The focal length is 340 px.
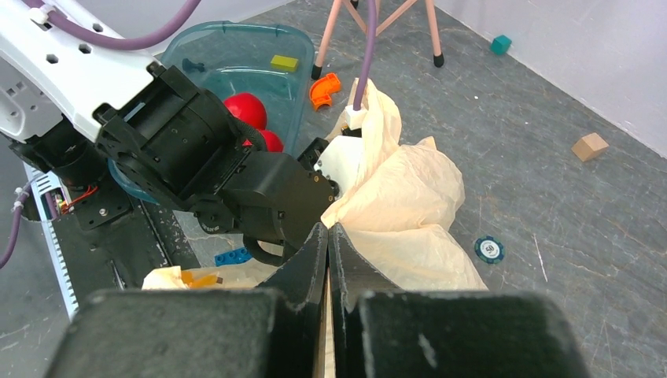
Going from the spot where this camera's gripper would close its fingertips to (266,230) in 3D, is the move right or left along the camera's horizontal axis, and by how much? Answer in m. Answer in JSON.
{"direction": "left", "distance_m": 0.043}

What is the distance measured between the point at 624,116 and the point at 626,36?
0.435 ft

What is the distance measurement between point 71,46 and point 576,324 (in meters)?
0.570

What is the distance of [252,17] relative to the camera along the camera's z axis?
0.757 meters

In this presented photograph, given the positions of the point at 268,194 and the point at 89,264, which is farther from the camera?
the point at 89,264

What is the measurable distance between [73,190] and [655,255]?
2.762ft

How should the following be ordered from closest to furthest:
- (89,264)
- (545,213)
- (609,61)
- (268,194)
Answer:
(268,194) < (89,264) < (545,213) < (609,61)

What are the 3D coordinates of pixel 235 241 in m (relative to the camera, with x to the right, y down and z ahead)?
(-0.136, 0.072, 0.478)

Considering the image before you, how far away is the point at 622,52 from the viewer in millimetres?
537

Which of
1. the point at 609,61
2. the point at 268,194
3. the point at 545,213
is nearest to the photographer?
the point at 268,194

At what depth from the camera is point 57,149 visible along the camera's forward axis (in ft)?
1.391

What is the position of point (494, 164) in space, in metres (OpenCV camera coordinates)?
(0.263, -0.041, 0.547)

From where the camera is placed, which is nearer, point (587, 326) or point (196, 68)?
point (587, 326)

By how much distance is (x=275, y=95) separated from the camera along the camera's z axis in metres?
0.628

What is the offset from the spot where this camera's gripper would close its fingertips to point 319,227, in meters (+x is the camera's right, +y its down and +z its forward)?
(-0.004, -0.002, -0.012)

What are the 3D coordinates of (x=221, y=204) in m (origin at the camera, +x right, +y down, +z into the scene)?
(-0.078, 0.010, 0.239)

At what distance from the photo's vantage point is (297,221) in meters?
0.224

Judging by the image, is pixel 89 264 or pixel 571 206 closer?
pixel 89 264

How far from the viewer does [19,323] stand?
1.375 feet

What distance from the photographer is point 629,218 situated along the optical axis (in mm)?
497

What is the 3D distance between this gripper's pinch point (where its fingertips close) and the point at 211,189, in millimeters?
123

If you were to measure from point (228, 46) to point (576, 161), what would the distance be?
639mm

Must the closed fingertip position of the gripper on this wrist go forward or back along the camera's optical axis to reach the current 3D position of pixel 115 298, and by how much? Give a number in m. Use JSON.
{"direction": "back", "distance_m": 0.116}

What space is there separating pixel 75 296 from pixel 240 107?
33.4 centimetres

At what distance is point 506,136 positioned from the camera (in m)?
0.577

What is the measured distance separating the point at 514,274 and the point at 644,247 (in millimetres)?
199

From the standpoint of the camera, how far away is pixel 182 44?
0.605 m
